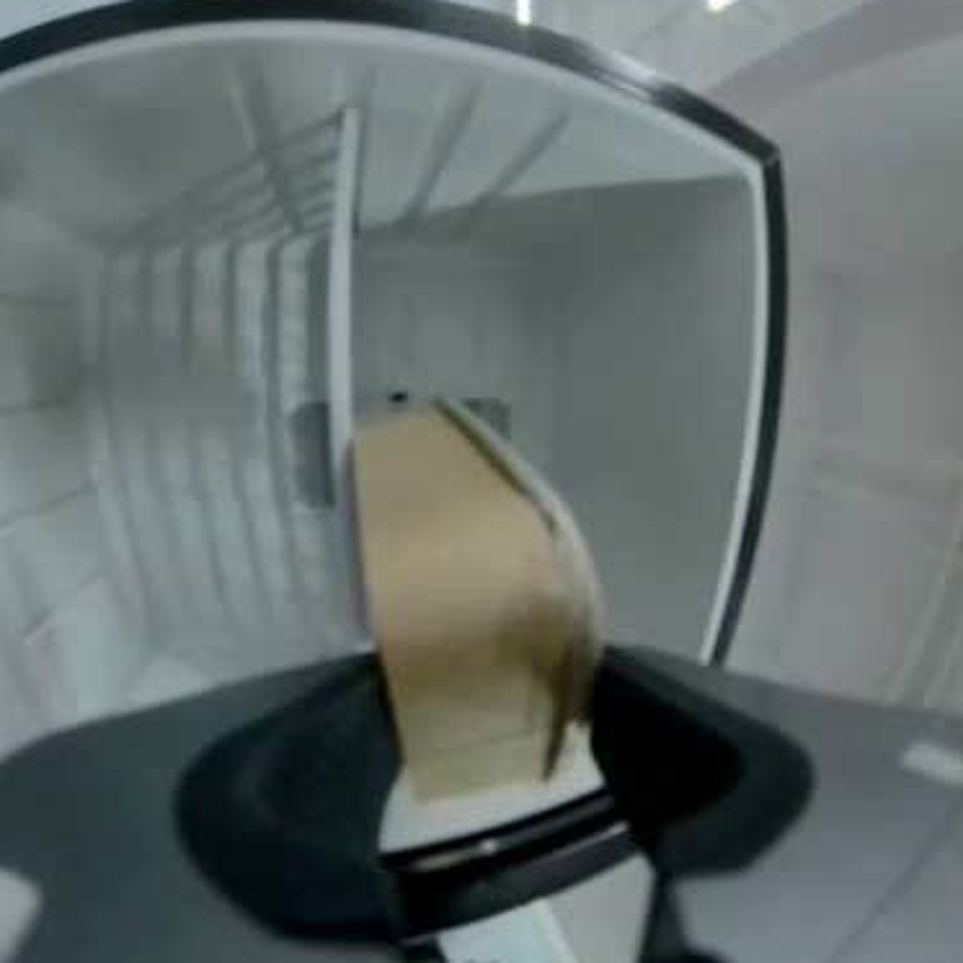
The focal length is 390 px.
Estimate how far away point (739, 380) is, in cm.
18.0
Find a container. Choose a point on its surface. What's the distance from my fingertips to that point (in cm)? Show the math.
Where the fingertips would meet: pixel (520, 637), depth ~ 11.0 cm
Container: pixel (466, 628), depth ~ 7.6 cm
Ahead = object depth - fingertip depth = 7.6 - 11.0 = -3.4 cm
Right of the fingertips ~ -1.4 cm
Down from the fingertips ~ -1.8 cm
Total distance = sqrt(ahead**2 + right**2 + down**2) = sqrt((-3.4)**2 + (-1.4)**2 + (-1.8)**2) = 4.1 cm
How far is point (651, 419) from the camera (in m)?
0.236
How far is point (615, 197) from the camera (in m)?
0.196
